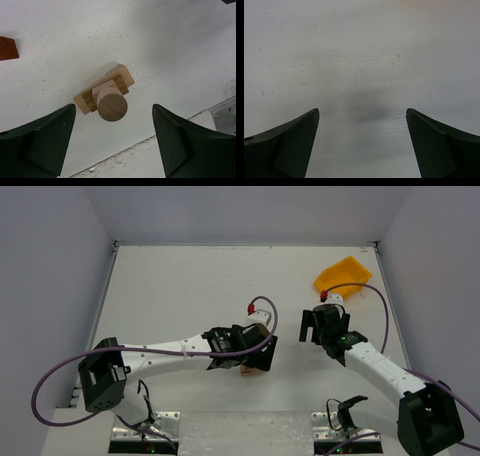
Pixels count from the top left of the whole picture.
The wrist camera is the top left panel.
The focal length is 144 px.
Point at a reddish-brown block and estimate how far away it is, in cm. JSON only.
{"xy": [7, 48], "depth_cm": 20.5}
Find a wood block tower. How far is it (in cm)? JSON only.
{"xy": [88, 100], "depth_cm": 19.5}
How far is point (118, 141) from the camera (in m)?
0.281
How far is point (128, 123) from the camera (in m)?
0.276
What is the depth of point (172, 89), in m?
0.275
